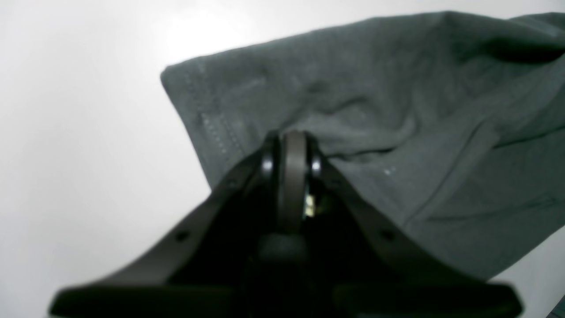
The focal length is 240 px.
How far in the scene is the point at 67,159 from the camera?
6.9 centimetres

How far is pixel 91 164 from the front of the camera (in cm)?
7.0

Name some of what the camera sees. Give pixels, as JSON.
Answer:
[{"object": "cloth", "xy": [375, 110]}]

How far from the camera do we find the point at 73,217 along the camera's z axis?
0.072 m

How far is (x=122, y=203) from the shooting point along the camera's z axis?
7.5 cm

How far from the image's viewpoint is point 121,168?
0.237 feet
